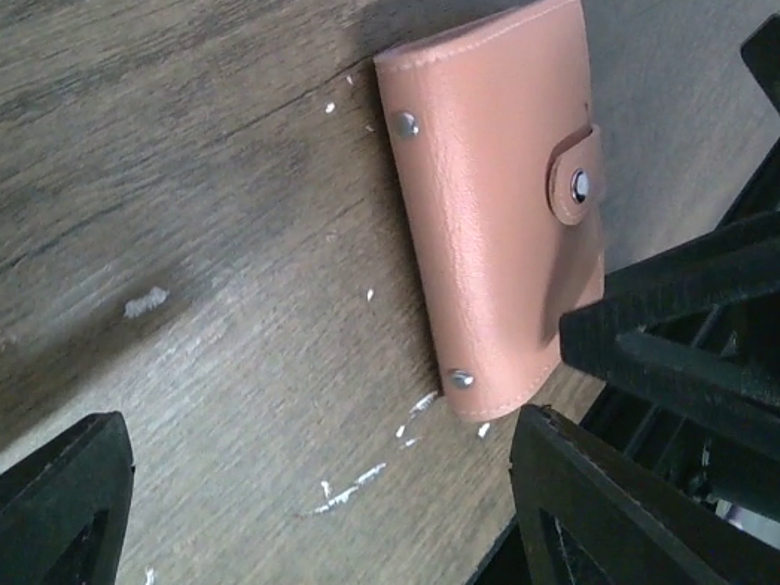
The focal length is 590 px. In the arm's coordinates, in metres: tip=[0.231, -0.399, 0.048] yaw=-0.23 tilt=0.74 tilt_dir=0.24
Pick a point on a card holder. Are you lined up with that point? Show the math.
Card holder: pixel (486, 100)
Where the gripper would land, going straight down: (205, 377)
Offset right in the image ≈ 0.066 m
Offset up in the image ≈ 0.060 m
Image right, in the arm's axes = (cos(yaw), sin(yaw)) = (cos(-0.23), sin(-0.23)) = (0.974, -0.228)
Image up, in the arm's axes = (-sin(yaw), cos(yaw)) = (0.228, 0.974)
Move = offset right × image right + offset up × image up = 0.066 × (0.974, -0.228) + 0.060 × (0.228, 0.974) = (0.078, 0.043) m
Goal = tip + move = (0.231, -0.399) + (0.078, 0.043) = (0.309, -0.356) m
Length of the move = √(0.078² + 0.043²) = 0.089 m
Lined up (within 0.02 m)? 0.089 ≥ 0.02, so no
